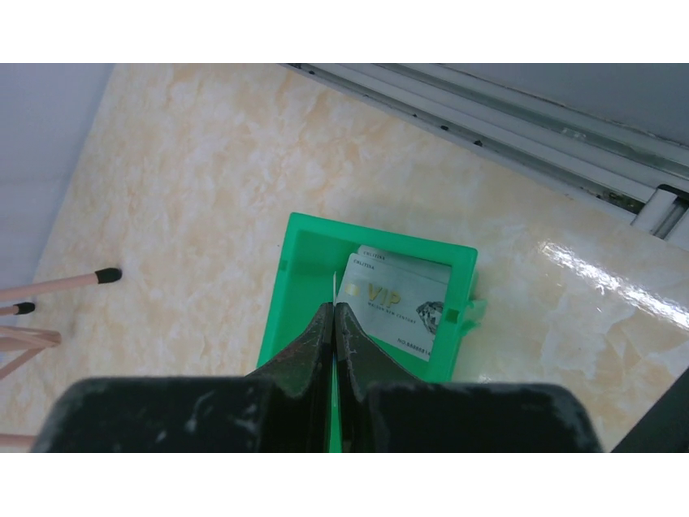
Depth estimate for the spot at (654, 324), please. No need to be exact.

197 millimetres.

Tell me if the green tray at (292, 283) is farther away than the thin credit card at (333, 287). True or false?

False.

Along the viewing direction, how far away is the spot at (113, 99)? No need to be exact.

502 millimetres.

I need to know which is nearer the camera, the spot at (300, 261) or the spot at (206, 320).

The spot at (300, 261).

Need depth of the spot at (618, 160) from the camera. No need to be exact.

232 millimetres.

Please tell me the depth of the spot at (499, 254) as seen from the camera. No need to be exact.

239 millimetres.

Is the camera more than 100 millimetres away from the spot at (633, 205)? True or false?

True.

